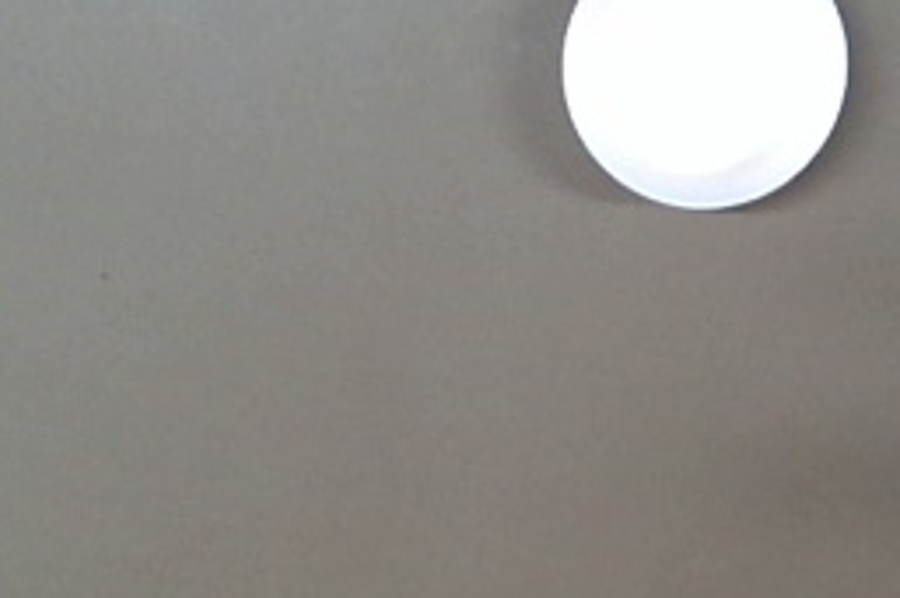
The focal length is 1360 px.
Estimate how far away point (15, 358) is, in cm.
66.5
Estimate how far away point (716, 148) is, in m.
0.617
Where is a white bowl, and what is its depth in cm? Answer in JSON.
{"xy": [705, 64], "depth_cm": 61.1}
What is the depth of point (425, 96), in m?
0.628
